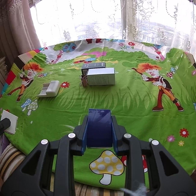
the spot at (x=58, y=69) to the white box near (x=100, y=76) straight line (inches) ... 9.9
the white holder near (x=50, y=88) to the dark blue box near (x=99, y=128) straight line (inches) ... 9.4
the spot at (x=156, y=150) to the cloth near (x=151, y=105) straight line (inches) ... 7.4
